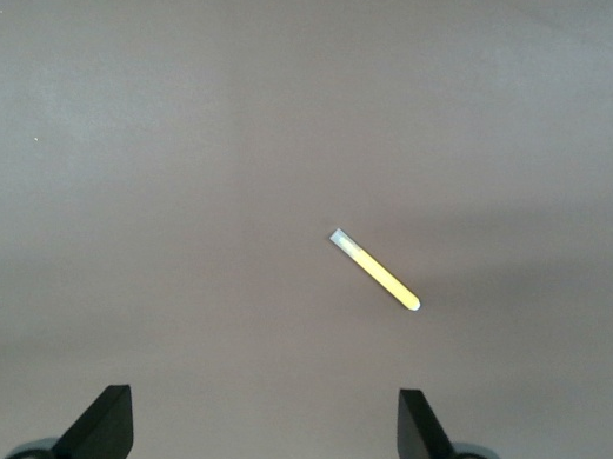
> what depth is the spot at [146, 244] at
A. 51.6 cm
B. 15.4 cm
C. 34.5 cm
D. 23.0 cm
A.
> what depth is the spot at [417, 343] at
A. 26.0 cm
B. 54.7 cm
B.
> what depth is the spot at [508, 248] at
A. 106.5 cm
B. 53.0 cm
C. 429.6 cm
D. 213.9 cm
B.
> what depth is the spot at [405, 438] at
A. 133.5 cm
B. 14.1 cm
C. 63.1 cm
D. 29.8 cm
B.
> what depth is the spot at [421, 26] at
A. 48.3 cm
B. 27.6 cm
A.
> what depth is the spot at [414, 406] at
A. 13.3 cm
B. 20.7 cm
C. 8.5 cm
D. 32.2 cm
A.
